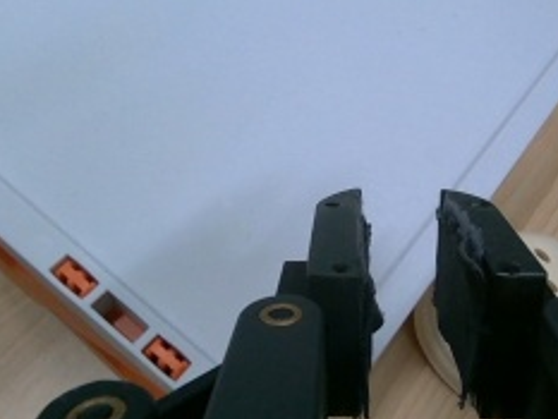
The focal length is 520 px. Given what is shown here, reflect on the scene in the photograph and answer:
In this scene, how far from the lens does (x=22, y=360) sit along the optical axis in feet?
0.89

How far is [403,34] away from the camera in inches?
6.49

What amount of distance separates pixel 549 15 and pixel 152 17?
13.5 centimetres

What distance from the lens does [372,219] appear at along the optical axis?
13.4 centimetres

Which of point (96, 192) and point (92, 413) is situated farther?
point (96, 192)

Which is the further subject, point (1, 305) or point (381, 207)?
point (1, 305)

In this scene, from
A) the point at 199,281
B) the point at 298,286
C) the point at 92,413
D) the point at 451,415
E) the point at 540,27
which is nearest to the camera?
the point at 92,413

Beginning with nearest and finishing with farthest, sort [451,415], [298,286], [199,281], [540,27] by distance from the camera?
[298,286], [199,281], [540,27], [451,415]

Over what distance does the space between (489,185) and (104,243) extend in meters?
0.10

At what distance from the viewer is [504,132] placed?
0.15 metres

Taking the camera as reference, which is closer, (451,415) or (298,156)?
(298,156)

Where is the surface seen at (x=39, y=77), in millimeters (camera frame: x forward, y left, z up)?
(142, 60, 33)

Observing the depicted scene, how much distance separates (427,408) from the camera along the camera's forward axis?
0.28 m

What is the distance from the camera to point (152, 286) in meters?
0.12

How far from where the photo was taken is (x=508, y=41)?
0.555ft

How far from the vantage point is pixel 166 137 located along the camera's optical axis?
5.44 inches

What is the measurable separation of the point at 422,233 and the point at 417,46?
0.07 metres

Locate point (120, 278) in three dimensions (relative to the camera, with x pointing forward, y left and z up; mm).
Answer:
(120, 34, -15)

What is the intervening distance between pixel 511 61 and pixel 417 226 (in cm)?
7.4

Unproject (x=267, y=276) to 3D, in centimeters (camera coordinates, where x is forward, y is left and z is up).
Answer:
(12.4, 0.2, -1.6)

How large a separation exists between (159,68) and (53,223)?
0.05 meters

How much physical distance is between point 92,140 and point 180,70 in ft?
0.10

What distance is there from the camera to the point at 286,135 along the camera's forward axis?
14.3 cm
